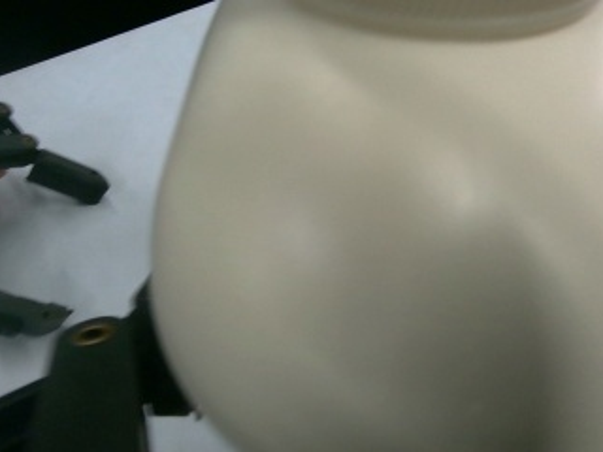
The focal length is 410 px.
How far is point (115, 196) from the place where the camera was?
271mm

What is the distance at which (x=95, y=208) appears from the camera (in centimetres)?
26.5

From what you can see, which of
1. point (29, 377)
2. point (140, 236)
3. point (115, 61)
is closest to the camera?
point (29, 377)

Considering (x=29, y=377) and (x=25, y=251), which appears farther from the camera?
(x=25, y=251)

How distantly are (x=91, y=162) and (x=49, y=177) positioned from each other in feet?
0.15

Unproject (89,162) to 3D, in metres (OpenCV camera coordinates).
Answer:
(-0.146, -0.044, 0.289)

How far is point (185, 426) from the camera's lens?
0.19 m

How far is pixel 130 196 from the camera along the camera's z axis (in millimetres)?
270

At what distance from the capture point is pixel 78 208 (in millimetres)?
266

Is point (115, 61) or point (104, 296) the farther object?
point (115, 61)

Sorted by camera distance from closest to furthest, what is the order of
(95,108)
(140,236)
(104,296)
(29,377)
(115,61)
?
(29,377) → (104,296) → (140,236) → (95,108) → (115,61)

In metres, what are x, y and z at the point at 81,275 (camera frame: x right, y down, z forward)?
(-0.124, 0.028, 0.236)

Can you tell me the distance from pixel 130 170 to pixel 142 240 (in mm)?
61

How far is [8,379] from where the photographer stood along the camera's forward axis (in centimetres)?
20.3

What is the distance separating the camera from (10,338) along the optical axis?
8.48 inches

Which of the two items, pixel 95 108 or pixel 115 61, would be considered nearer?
pixel 95 108

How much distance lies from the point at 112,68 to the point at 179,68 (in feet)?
0.19

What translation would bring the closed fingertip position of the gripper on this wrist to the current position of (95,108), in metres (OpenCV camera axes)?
(-0.174, -0.098, 0.212)

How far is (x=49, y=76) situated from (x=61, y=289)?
21.4 cm

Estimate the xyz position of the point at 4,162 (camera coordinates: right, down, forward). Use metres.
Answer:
(-0.161, -0.034, 0.229)

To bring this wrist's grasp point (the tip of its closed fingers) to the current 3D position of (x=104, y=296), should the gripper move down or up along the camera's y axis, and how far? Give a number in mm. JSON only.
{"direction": "down", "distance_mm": 32}

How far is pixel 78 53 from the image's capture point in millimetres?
368

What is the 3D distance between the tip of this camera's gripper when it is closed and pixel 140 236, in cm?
17.8

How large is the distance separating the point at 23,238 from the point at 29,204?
0.03 metres

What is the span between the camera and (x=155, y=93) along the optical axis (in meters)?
0.33

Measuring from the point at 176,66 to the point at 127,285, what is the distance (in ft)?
0.69
